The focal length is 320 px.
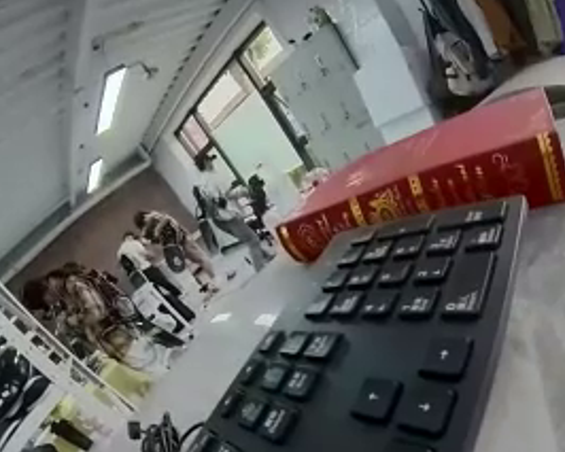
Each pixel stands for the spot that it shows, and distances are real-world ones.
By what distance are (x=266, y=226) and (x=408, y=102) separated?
3.10 metres

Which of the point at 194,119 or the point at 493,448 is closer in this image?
the point at 493,448

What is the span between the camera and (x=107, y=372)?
1.70 meters

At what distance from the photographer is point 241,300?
1.311ft

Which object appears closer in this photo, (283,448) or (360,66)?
(283,448)

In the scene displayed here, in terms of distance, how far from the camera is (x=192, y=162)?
243.86 inches

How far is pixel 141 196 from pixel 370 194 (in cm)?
653.8

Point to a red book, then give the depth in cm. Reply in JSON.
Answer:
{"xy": [436, 172], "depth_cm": 22.8}

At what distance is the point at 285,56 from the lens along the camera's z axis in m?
3.10

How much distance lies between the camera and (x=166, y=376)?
0.34m

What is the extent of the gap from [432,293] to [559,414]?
68mm

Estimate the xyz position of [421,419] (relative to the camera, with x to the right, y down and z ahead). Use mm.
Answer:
(43, 59, 81)

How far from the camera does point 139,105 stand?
15.067ft

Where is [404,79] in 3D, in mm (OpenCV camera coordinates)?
(900, -1190, 2432)

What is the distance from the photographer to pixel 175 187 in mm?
6508

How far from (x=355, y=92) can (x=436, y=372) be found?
3.07 meters

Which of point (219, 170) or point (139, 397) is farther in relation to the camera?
point (219, 170)

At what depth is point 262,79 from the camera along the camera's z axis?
14.228 ft
